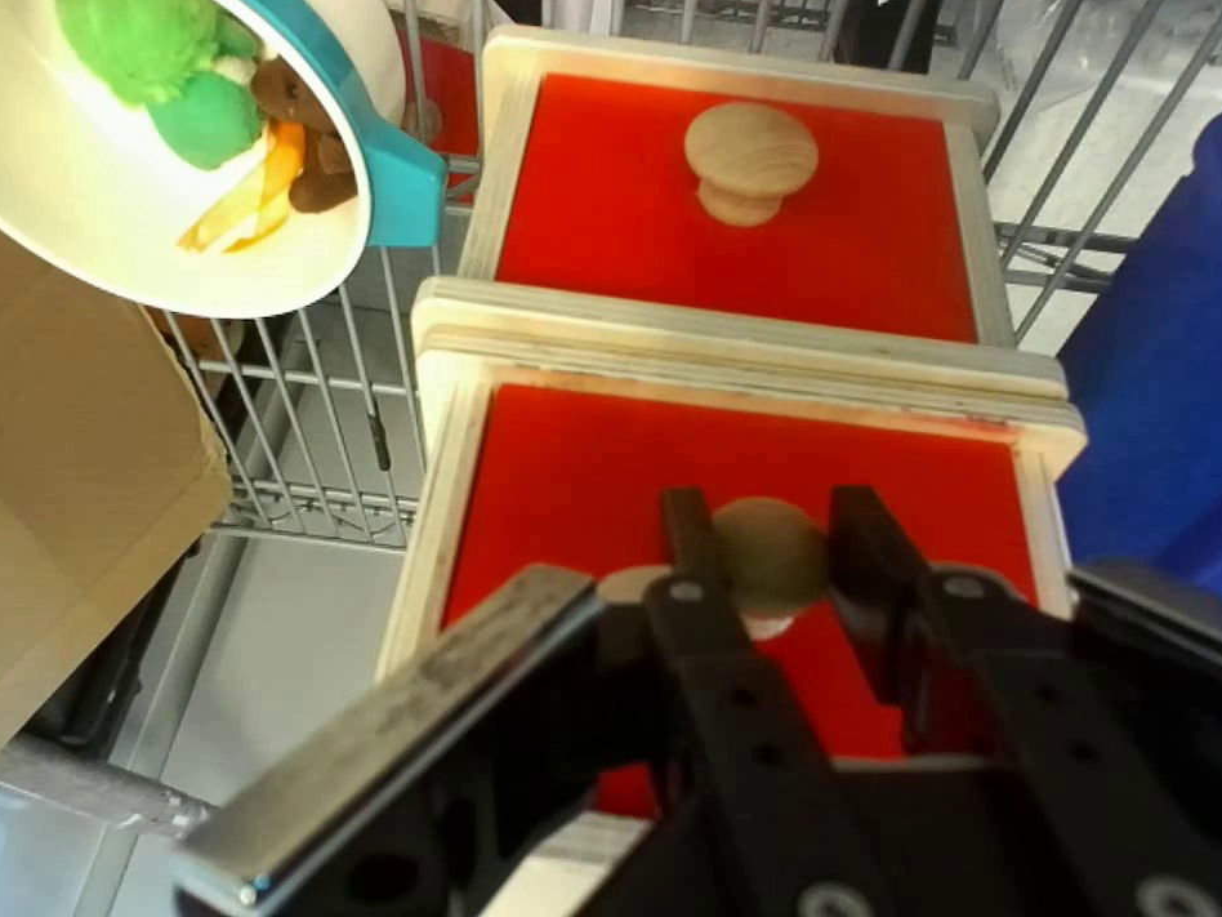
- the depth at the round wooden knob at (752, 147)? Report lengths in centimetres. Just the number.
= 23.0
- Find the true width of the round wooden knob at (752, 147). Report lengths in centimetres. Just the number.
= 3.0
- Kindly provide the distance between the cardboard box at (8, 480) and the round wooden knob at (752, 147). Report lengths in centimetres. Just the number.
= 31.0
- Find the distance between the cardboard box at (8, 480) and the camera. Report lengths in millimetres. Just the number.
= 365
